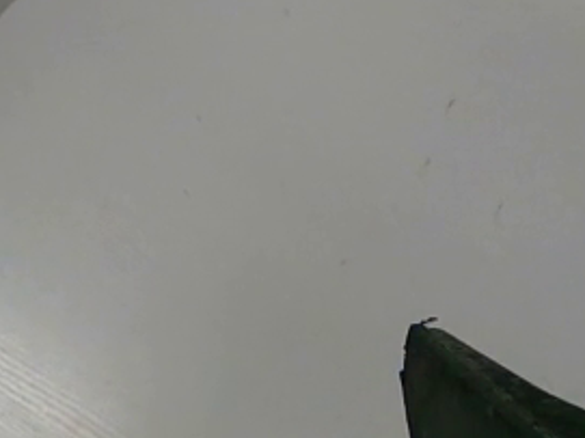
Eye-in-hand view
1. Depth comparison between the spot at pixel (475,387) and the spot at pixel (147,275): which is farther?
spot at pixel (147,275)
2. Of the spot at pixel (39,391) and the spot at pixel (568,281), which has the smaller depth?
spot at pixel (39,391)
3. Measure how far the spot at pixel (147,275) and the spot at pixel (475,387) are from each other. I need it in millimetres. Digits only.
444
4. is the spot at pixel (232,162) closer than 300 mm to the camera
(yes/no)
no
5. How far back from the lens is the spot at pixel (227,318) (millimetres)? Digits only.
549
